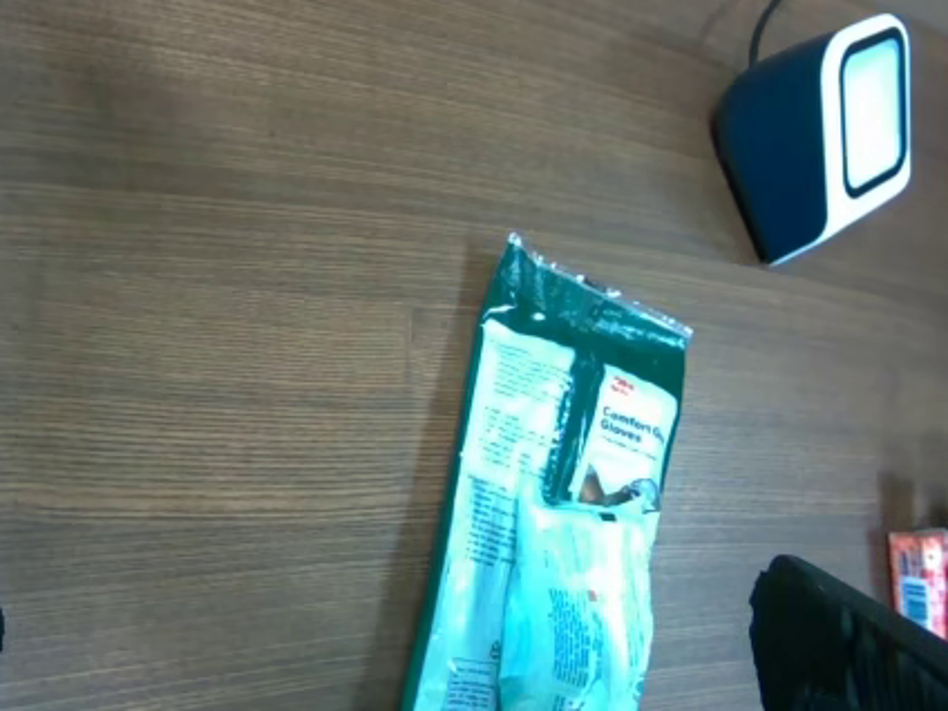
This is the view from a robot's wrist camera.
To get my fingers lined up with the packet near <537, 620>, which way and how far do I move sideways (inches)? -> right: 2.7
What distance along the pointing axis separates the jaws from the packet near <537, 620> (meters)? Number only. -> 0.161
